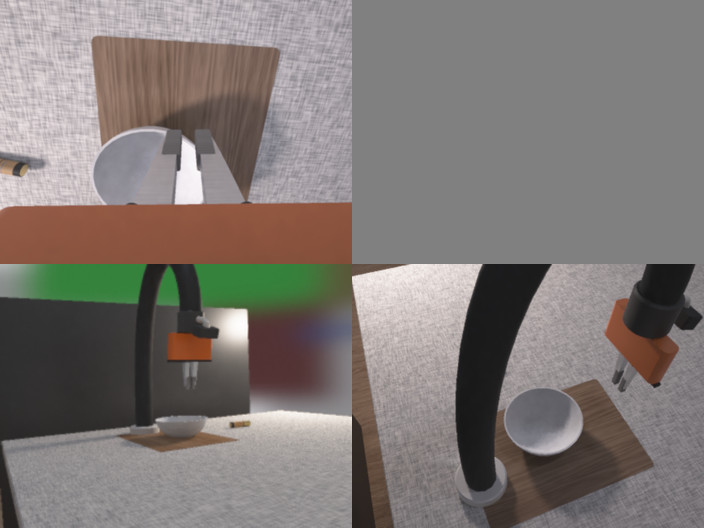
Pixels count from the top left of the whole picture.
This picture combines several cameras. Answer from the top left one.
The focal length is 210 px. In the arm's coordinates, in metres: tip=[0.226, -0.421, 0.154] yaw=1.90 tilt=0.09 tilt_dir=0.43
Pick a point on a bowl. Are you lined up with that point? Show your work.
Bowl: pixel (133, 165)
Going straight down, the gripper lands at: (186, 81)
Gap right in the image ≈ -0.078 m
Gap up in the image ≈ -0.120 m
Image right, in the arm's axes = (cos(yaw), sin(yaw)) = (cos(1.90), sin(1.90)) = (-0.323, 0.946)
Image up, in the arm's axes = (-sin(yaw), cos(yaw)) = (-0.946, -0.323)
Move = gap right · image right + gap up · image up = -0.078 · (-0.323, 0.946) + (-0.120) · (-0.946, -0.323) = (0.139, -0.035) m
Goal = tip + move = (0.226, -0.421) + (0.139, -0.035) = (0.365, -0.456) m
Length of the move = √(0.139² + (-0.035)²) = 0.143 m
Lined up (within 0.02 m)? 0.143 ≥ 0.02, so no
